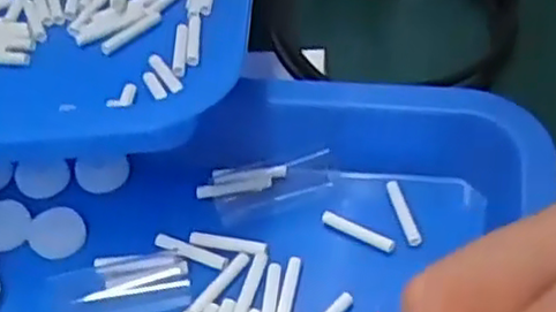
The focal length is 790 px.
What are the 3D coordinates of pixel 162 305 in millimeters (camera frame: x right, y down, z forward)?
(-41, 54, 284)

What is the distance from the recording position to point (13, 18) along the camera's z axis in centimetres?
36.5

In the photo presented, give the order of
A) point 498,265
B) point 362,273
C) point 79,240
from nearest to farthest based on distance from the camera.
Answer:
1. point 498,265
2. point 362,273
3. point 79,240

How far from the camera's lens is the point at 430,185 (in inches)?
12.30

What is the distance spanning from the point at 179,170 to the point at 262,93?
1.86 inches

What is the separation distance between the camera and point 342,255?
0.971ft

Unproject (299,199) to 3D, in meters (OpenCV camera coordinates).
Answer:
(0.009, 0.018, 0.316)

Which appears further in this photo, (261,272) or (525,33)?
(525,33)

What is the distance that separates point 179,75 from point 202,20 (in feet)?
0.117

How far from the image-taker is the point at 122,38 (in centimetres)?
34.6

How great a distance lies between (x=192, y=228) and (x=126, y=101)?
2.24 inches

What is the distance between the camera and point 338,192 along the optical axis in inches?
12.44

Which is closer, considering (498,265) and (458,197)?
(498,265)

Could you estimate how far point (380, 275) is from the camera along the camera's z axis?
0.936ft

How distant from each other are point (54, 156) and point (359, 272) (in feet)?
0.446

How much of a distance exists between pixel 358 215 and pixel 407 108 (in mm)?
46

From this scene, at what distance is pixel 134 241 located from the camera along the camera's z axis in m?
0.310

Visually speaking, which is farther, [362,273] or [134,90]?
[134,90]

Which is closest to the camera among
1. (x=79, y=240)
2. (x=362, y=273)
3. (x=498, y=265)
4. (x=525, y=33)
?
(x=498, y=265)

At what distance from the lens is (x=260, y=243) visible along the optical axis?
300 mm

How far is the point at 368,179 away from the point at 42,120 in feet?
0.445

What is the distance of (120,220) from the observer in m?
0.319

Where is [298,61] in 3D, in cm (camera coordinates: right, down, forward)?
(0.9, -3.9, 33.6)
